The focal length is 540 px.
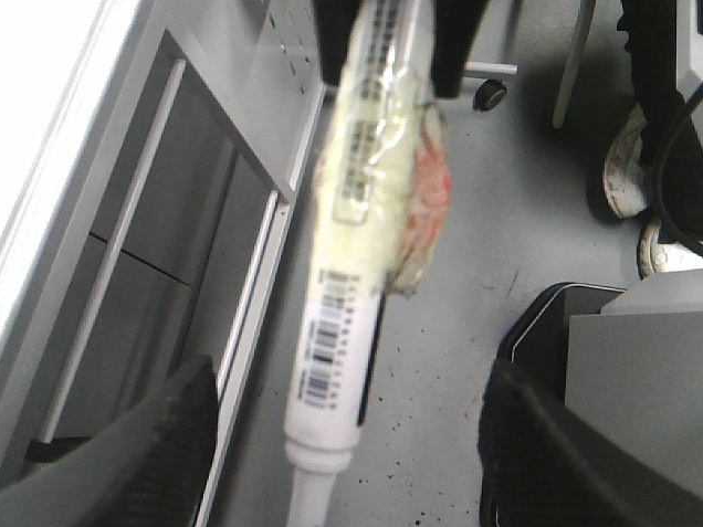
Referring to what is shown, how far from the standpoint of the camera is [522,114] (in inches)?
44.33

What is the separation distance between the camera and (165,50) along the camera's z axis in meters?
0.398

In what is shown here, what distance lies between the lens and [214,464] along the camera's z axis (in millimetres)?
630

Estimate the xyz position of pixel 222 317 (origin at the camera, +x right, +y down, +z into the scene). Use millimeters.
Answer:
(-256, 107, 1091)

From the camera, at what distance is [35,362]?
314 millimetres

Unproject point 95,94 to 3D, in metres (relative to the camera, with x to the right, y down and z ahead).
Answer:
(-0.137, -0.090, 0.290)

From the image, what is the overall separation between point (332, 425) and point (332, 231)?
0.033 m

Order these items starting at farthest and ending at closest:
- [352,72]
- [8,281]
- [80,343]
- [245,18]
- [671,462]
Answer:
[671,462]
[245,18]
[80,343]
[8,281]
[352,72]

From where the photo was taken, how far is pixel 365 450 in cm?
99.6

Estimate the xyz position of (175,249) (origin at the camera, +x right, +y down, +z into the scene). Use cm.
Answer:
(-30.5, -2.5, 94.4)

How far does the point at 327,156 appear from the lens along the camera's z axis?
9.3 cm

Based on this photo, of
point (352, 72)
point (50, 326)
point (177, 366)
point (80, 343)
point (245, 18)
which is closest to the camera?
point (352, 72)

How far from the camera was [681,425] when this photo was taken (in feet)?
1.792

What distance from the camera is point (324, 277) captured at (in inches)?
3.66

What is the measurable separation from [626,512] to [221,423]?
1.996 ft

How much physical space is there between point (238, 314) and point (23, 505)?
0.575 metres

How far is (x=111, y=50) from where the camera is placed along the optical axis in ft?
0.974

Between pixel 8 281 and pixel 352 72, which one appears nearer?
pixel 352 72

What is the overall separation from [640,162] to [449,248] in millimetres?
364

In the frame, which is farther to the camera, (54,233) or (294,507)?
(54,233)

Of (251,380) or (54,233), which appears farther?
(251,380)

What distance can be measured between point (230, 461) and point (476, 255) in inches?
23.67

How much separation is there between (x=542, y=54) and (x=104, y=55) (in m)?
1.070
